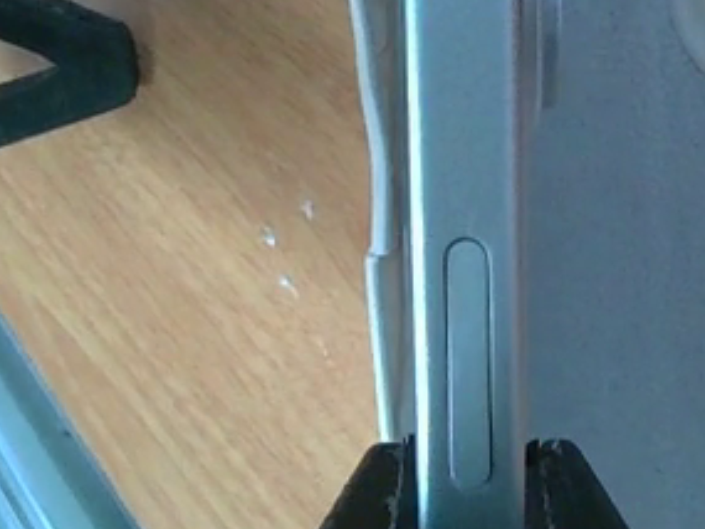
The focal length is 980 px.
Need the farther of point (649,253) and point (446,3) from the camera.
point (649,253)
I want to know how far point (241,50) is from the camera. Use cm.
17.6 cm
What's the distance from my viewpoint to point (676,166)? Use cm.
11.3 cm
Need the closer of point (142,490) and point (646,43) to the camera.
point (646,43)
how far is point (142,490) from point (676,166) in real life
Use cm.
17.0 cm
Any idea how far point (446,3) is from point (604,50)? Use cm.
6.2 cm
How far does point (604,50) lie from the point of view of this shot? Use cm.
11.6 cm
